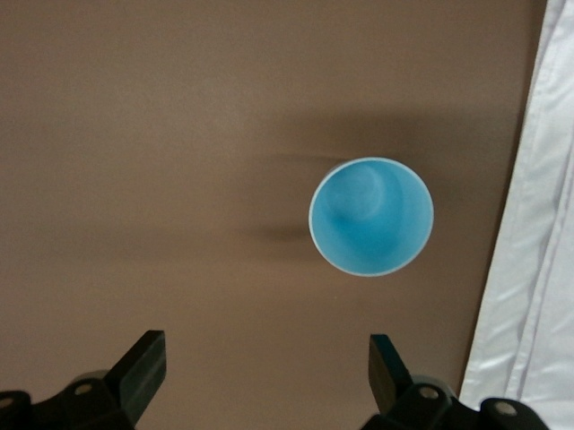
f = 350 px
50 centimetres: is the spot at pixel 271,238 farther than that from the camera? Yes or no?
no

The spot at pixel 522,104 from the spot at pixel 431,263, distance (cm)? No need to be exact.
15

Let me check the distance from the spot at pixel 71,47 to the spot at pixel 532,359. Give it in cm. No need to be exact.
49

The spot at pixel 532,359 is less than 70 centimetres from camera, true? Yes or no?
yes

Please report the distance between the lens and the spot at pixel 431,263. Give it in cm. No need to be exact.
31

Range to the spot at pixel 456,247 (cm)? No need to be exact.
31

